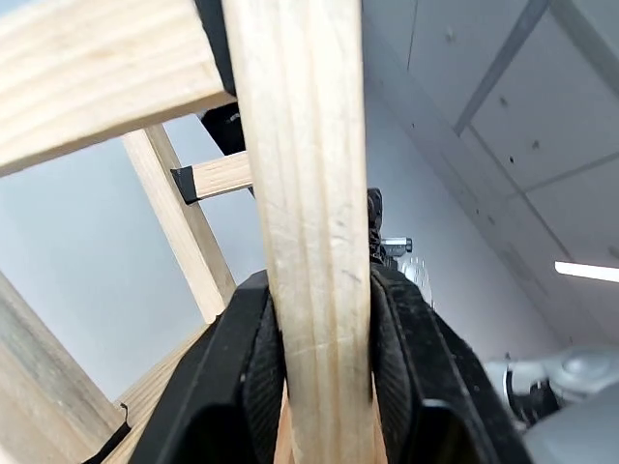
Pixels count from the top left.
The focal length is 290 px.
distance from camera to the spot at pixel <29, 117>? Roughly is fine. 74 millimeters
What's the z-distance of the spot at pixel <406, 295> from the camera? Roughly is fine. 70 millimeters
What's the distance from my viewpoint to the spot at pixel <331, 122>? Roughly is fine. 60 millimeters
What is the depth value of the spot at pixel <336, 392>? Roughly is fine. 75 millimeters
Range to the spot at pixel <296, 273>? Roughly is fine. 65 millimeters
Check: the spot at pixel <69, 18> nearer than 140 millimeters to camera? yep
Give me the depth of the spot at pixel <373, 406>. Roughly is fine. 82 millimeters
what's the real distance the spot at pixel <373, 406> to the spot at pixel <29, 117>
Roughly is fine. 118 millimeters
